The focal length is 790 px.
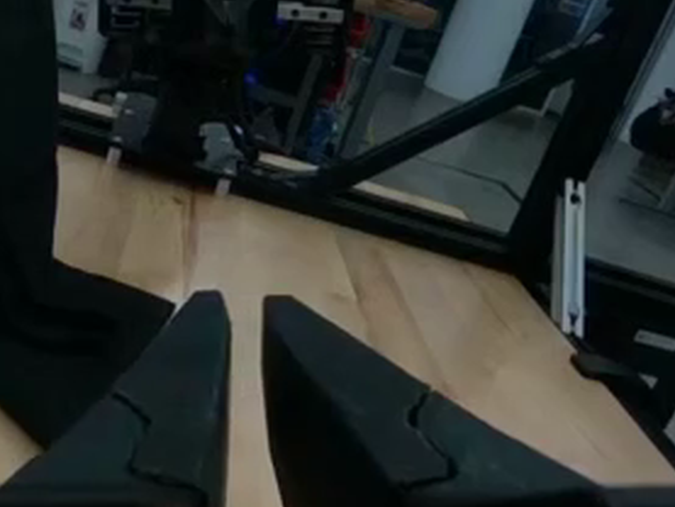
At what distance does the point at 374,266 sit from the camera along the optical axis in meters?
0.732

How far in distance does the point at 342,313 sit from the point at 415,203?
31.6cm

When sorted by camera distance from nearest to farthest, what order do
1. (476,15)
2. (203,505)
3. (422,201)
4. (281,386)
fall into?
(203,505), (281,386), (422,201), (476,15)

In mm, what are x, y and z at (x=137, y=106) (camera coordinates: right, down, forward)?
(-198, -146, 759)

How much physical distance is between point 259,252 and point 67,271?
205 mm

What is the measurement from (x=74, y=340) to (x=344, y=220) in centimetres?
42.8

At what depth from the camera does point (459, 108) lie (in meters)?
0.800

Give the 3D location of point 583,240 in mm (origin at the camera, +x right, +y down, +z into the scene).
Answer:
(235, -15, 838)

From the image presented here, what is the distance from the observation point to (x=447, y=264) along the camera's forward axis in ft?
2.679

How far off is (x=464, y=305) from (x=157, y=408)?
66.5 centimetres

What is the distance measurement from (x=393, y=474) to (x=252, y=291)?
52.5cm

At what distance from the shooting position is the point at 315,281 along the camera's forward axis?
65.0cm

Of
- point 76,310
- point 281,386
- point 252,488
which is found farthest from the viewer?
point 76,310

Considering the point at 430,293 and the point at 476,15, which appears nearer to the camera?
the point at 430,293

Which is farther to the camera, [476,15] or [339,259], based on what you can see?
[476,15]

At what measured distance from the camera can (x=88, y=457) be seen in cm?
6.2

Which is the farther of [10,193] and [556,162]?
[556,162]

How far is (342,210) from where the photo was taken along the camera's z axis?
0.806 meters

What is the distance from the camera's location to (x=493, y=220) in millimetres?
997

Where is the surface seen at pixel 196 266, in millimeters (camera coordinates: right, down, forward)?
(-107, 10, 587)

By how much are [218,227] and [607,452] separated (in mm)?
334

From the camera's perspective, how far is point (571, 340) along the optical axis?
0.744 metres

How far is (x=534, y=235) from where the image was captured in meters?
0.852
